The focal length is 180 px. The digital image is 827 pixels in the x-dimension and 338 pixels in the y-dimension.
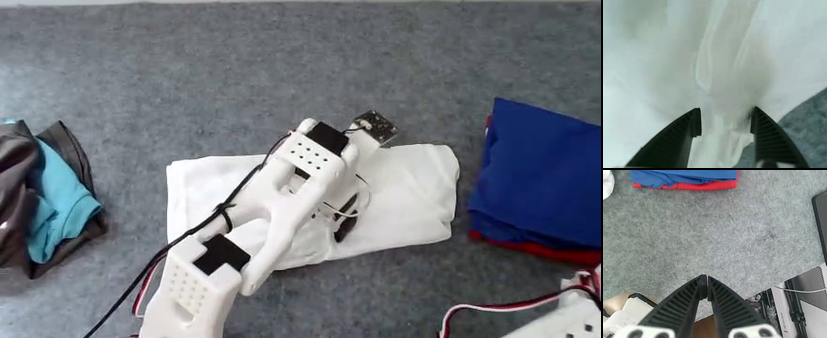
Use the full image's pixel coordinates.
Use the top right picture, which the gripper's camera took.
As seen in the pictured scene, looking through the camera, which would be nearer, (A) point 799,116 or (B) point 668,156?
(B) point 668,156

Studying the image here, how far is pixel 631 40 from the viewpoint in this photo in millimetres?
114

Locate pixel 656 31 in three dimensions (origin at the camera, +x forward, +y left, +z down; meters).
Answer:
(0.112, 0.037, -0.033)

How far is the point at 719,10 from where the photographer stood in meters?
0.108

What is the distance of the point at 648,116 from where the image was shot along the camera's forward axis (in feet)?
0.457

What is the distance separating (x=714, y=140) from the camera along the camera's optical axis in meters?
0.143

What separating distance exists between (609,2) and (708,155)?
0.130 metres

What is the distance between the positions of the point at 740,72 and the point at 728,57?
1.3cm

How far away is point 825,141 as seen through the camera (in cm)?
15.8

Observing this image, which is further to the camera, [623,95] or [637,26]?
[623,95]

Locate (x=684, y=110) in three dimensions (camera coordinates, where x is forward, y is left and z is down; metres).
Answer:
(0.139, 0.024, 0.021)

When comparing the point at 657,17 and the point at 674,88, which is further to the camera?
the point at 674,88

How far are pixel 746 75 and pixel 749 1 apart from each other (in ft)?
0.148

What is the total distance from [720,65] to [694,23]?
3.1cm

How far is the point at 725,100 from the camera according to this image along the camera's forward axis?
5.03 inches

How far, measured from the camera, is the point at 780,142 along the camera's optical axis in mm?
93

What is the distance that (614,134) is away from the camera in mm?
147
